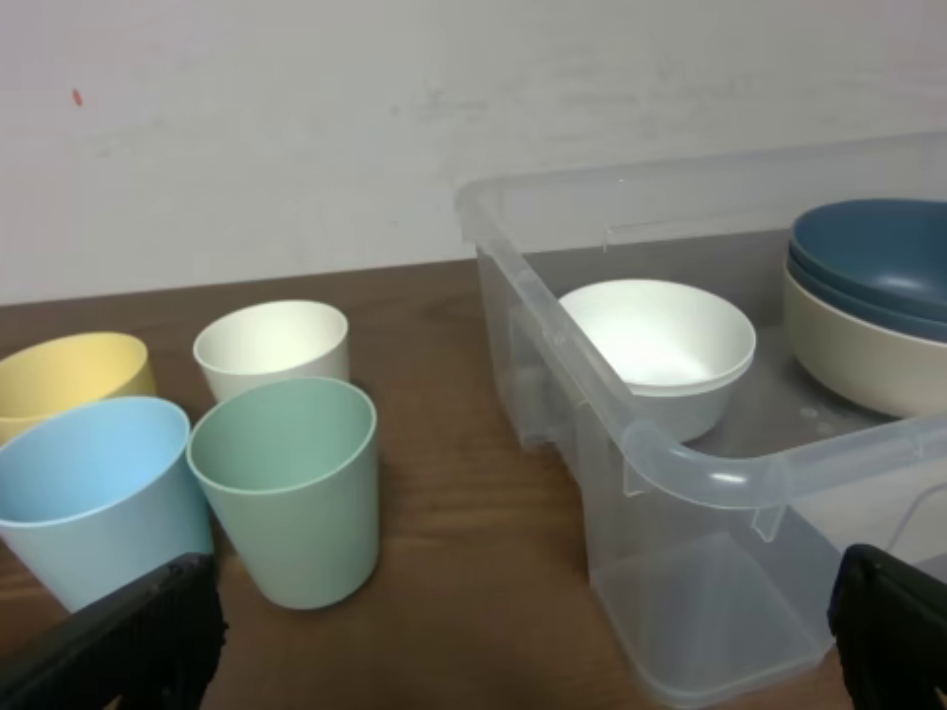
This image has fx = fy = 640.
Operator: depth from camera for the light blue cup near x=85, y=494
Answer in millimetres. A rough figure will do.
Robot: ~287 mm
Operator: Determine the left-right offset of the pale green cup near x=283, y=446 from the fingertips. Answer in millimetres. A rough figure will do.
Robot: left 111 mm
Operator: Estimate how much forward motion is left before the fingertips draw even with the yellow cup near x=81, y=367. Answer in millimetres. A rough figure will do.
Robot: ~229 mm
Operator: What is the projected distance from the fingertips to the white cup near x=279, y=342 along the approach direction in millimetres? A rough figure will do.
Robot: ~261 mm
